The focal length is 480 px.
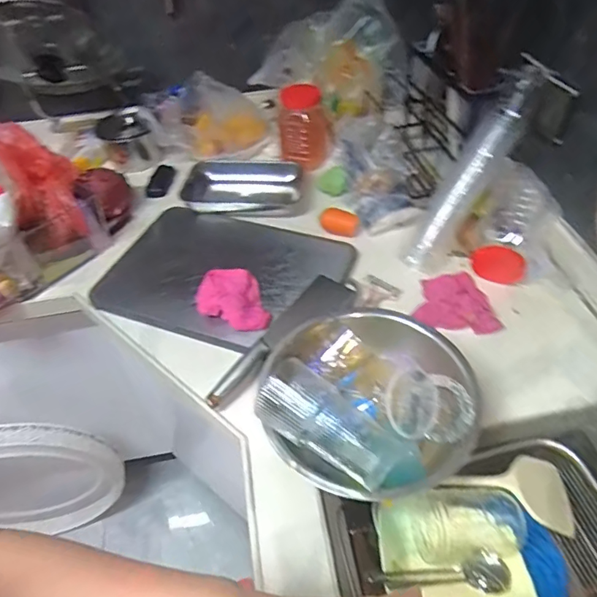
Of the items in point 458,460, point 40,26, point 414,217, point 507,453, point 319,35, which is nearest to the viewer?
point 458,460

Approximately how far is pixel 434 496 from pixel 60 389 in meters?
0.954

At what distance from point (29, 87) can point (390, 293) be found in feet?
3.470

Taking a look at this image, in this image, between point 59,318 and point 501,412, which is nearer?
point 501,412

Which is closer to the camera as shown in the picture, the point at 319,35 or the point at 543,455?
the point at 543,455

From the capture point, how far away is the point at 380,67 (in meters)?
1.159

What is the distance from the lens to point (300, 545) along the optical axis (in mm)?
583

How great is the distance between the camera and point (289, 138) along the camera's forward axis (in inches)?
45.68

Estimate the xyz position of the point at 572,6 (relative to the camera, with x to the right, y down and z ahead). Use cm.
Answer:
(53.1, -56.6, 93.7)

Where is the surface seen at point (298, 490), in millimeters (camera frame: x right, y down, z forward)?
(0, 242, 611)

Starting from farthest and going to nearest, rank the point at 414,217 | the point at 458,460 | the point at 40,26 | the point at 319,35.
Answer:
the point at 319,35, the point at 40,26, the point at 414,217, the point at 458,460

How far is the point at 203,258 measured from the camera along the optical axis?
3.006 feet

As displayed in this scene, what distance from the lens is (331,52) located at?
1.146 meters

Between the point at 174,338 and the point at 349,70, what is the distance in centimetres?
77.2

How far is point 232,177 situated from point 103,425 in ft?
2.520

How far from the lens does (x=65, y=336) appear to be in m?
1.033

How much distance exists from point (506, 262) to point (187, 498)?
123.6cm

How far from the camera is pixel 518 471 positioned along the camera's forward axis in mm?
627

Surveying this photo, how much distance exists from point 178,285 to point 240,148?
480 millimetres

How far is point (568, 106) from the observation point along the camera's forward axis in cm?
83.8

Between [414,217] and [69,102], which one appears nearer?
[414,217]

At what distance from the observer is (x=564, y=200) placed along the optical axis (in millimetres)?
889

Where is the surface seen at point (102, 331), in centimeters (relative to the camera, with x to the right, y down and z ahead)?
(-42.5, 7.2, 104.6)
